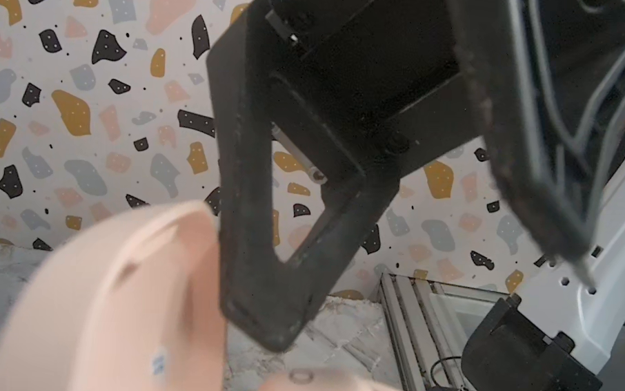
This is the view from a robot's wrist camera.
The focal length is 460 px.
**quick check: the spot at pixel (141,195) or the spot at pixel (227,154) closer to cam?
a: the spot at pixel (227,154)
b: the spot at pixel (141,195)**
a: the spot at pixel (227,154)

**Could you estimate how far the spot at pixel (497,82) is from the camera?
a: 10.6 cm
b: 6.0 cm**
b: 6.0 cm

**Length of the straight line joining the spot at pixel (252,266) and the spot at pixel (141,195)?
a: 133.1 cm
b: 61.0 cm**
b: 61.0 cm

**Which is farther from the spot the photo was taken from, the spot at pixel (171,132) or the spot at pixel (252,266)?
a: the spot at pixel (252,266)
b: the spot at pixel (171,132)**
b: the spot at pixel (171,132)

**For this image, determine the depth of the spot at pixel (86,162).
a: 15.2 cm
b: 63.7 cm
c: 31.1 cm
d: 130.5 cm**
b: 63.7 cm

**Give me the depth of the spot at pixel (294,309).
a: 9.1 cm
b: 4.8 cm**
a: 9.1 cm

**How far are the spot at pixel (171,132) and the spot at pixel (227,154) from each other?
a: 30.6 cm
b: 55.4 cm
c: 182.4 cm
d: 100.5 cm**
b: 55.4 cm

